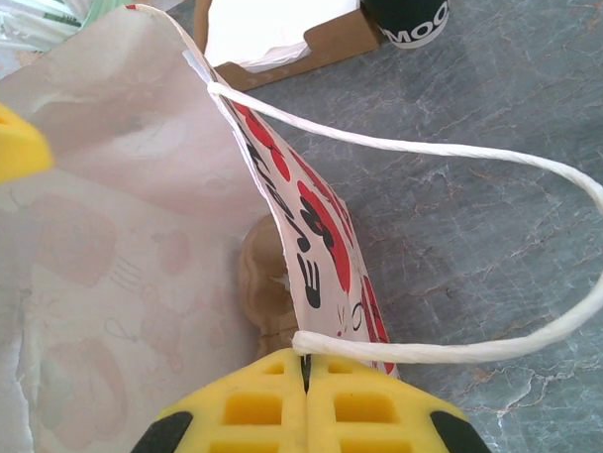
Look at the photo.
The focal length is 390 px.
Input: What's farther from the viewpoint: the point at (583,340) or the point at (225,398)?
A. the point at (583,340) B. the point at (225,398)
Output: A.
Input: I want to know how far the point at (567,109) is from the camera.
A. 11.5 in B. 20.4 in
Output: A.
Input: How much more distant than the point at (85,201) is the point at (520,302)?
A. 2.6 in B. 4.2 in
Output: A.
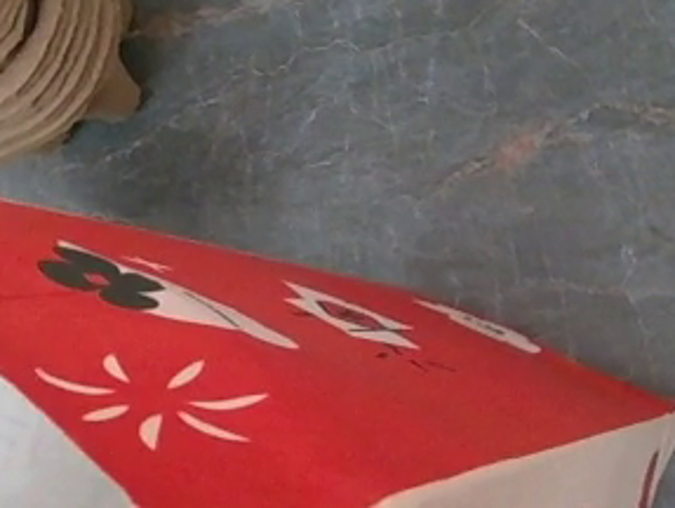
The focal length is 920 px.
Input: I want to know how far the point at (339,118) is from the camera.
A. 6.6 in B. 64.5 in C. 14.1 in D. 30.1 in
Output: C.
